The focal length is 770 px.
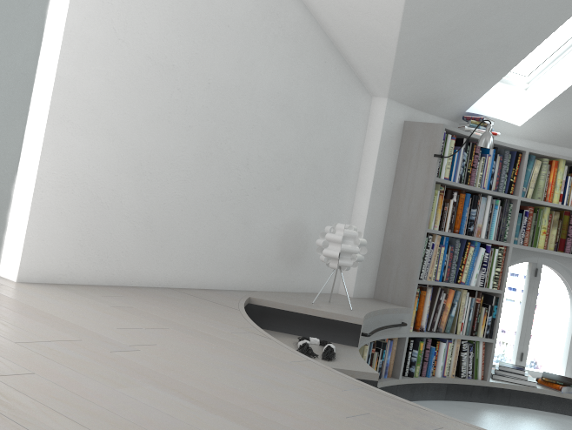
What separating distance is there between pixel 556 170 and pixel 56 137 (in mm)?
4122

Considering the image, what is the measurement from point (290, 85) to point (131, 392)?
10.2ft

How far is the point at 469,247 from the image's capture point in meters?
5.97

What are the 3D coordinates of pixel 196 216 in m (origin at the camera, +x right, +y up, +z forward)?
(-0.52, -0.01, 4.50)

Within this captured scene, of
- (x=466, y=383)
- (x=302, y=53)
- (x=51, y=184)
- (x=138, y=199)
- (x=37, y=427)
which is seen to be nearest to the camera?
(x=37, y=427)

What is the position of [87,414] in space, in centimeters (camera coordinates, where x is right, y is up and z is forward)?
(-49, -49, 192)

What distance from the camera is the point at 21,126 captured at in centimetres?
382

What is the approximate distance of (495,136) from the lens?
236 inches

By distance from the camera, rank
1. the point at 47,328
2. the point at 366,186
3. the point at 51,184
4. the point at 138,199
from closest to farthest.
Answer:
1. the point at 47,328
2. the point at 51,184
3. the point at 138,199
4. the point at 366,186

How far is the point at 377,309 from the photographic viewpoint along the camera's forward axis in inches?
203

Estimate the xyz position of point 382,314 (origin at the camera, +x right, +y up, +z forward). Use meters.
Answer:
(0.66, -0.67, 5.24)

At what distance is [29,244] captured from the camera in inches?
146

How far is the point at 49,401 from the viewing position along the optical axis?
77.8 inches

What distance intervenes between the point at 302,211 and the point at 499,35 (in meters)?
1.79

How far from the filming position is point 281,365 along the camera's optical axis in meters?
2.88

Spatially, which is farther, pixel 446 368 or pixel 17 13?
pixel 446 368

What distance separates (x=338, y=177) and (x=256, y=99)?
1.04m

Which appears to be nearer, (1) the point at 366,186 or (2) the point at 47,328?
(2) the point at 47,328

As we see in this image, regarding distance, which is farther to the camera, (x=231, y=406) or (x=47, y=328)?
(x=47, y=328)

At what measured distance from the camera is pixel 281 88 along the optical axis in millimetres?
4895

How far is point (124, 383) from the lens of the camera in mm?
2263

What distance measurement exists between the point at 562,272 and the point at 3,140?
480cm

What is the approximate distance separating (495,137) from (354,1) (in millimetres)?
1962
